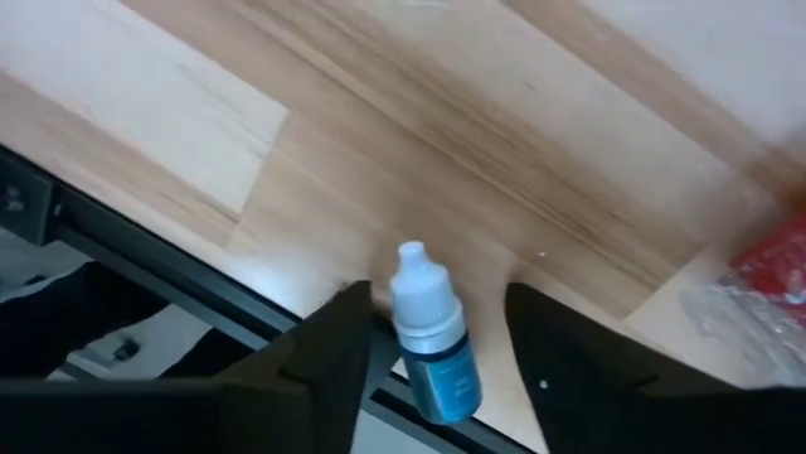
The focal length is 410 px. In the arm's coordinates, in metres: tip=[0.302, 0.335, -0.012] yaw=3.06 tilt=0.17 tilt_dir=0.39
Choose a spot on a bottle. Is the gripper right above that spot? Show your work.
Bottle: pixel (433, 347)
Where the gripper would land: (443, 299)
Gap right in the image ≈ 0.000 m
Gap up in the image ≈ 0.000 m
Image right, in the arm's axes = (cos(yaw), sin(yaw)) = (cos(3.06), sin(3.06)) = (-0.997, 0.082)
Image up, in the arm's axes = (-sin(yaw), cos(yaw)) = (-0.082, -0.997)
Move = gap right · image right + gap up · image up = 0.000 · (-0.997, 0.082) + 0.000 · (-0.082, -0.997) = (0.000, 0.000) m
New position = tip + move = (0.302, 0.335) + (0.000, 0.000) = (0.302, 0.335) m
Length of the move = √(0.000² + 0.000²) = 0.000 m
Lined up (within 0.02 m)? 0.000 < 0.02, so yes
